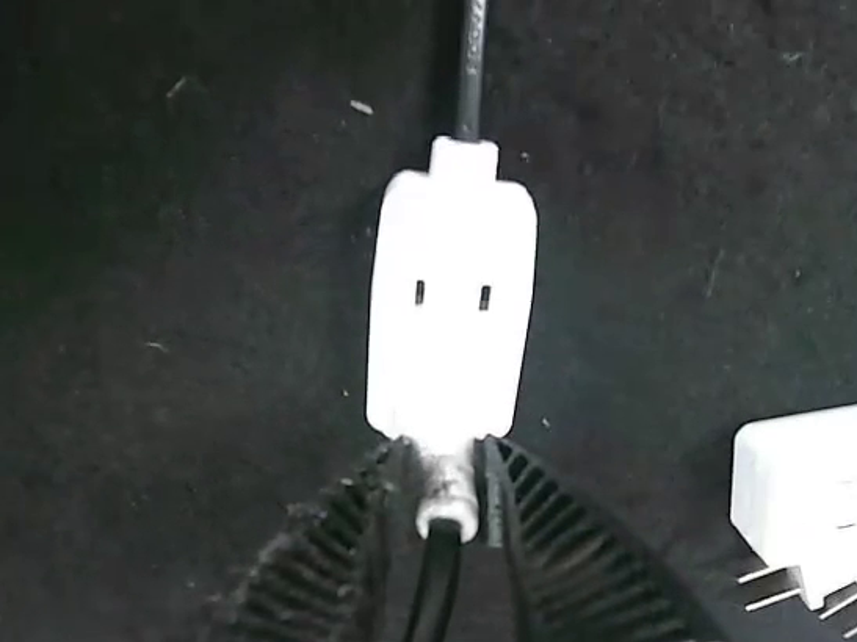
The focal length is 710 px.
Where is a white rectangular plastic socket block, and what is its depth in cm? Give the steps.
Pixel: (455, 266)
Edge pixels: (372, 288), (531, 304)
Apparent size = √((531 − 372)² + (304 − 288)²) = 160 px
Physical size ≈ 3.1 cm
Depth = focal length × physical size / apparent size = 710 × 3.1 / 160 = 13.8 cm
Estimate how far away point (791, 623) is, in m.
0.203
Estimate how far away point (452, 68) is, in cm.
13.3
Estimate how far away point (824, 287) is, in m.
0.159
